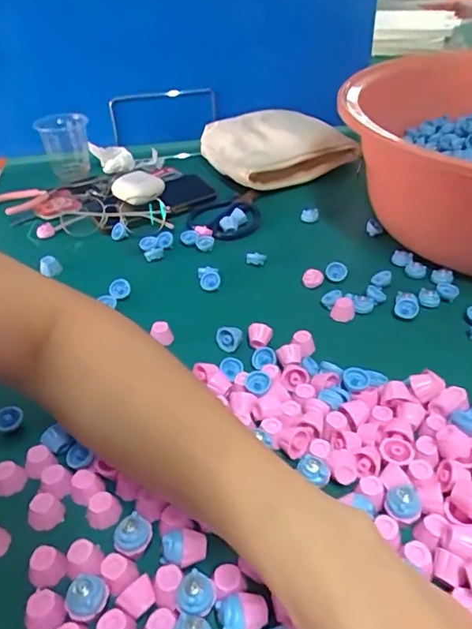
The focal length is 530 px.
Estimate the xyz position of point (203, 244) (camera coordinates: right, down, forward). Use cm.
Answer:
(-3.4, -7.3, 54.7)

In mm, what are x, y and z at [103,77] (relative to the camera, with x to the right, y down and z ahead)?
(-180, -321, 712)

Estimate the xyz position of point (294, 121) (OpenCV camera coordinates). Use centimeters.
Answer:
(7.5, -25.1, 67.9)

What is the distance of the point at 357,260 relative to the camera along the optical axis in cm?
52.2

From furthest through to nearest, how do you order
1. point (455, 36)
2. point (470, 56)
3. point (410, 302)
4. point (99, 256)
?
point (455, 36) > point (470, 56) > point (99, 256) > point (410, 302)

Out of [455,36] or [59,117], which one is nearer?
[59,117]

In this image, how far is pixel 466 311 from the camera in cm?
44.3

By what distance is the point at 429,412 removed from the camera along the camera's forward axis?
1.172 feet

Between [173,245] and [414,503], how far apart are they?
14.04 inches

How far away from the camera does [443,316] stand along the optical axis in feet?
1.504

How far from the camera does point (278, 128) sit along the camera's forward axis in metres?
0.664

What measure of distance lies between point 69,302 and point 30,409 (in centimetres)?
12.9

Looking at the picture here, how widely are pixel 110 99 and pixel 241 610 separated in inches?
26.56

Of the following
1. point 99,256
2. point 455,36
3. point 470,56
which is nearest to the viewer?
point 99,256

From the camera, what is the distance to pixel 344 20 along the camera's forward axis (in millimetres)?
652

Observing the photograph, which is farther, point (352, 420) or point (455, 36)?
point (455, 36)

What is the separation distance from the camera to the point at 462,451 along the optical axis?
32.3 centimetres

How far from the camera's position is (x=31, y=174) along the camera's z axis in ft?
2.391

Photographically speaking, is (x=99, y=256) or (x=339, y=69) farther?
(x=339, y=69)

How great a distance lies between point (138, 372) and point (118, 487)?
0.099m

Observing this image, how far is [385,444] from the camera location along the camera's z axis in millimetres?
337

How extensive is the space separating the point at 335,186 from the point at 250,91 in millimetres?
189

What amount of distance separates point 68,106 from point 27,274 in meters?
0.530
